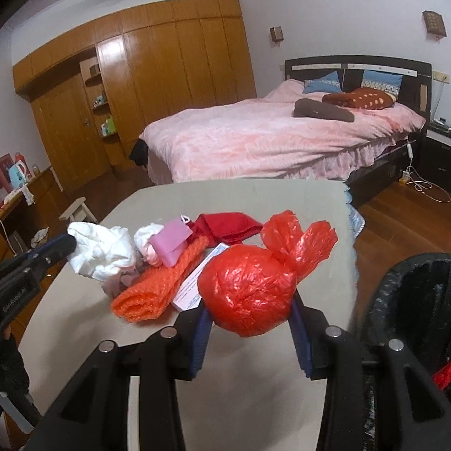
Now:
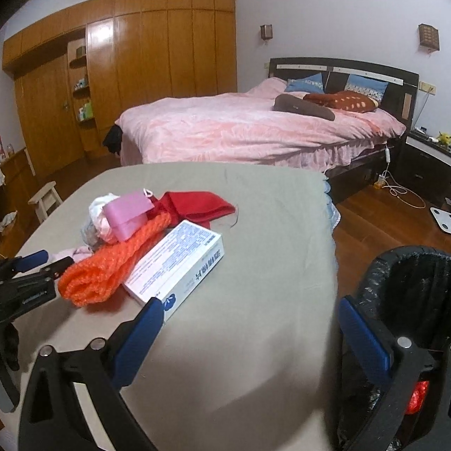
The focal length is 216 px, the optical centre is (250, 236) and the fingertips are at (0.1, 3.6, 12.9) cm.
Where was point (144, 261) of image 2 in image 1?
[188, 282]
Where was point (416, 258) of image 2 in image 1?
[429, 266]
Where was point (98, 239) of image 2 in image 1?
[143, 262]
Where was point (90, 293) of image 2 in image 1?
[144, 312]
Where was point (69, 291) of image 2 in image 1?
[123, 310]
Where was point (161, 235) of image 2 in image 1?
[201, 257]
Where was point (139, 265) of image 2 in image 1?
[183, 285]
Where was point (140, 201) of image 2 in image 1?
[181, 229]
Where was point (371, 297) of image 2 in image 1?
[381, 307]
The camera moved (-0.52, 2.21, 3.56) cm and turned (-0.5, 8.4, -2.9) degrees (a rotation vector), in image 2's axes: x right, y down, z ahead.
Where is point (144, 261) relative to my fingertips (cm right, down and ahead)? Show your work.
In image 1: (188, 282)
Lens distortion: noticeable, but triangulation still works here
With the camera's turn undone = (188, 282) rotated by (0.5, -8.4, 2.9) degrees = (150, 278)
Disparity in y = 278 − 261 = 17 px
Pixels from centre = 278 − 236 = 42 px
Depth = (focal length × move down − pixels from centre × move ahead) / disparity = (216 × 2.21 − 42 × 3.56) / 17 = (477.36 − 149.52) / 17 = 327.84 / 17 = 19.3 cm
Right of the camera ≈ -10.4 cm
Down from the camera ≈ 2.5 cm
From the fingertips = (right, down, depth) − fingertips = (-10.4, 2.5, 19.3) − (0.1, 3.6, 12.9) = (-10.5, -1.1, 6.4) cm
If I closed now, would that point be between the fingertips? no
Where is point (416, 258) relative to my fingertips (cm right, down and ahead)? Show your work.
In image 1: (429, 266)
Lens distortion: too large to triangulate
Depth by eye ≈ 21.8 cm
Right of the camera ≈ 21.5 cm
Down from the camera ≈ 2.9 cm
From the fingertips = (right, down, depth) − fingertips = (21.5, 2.9, 21.8) − (0.1, 3.6, 12.9) = (21.4, -0.7, 8.9) cm
If I closed now, would that point be between the fingertips? no
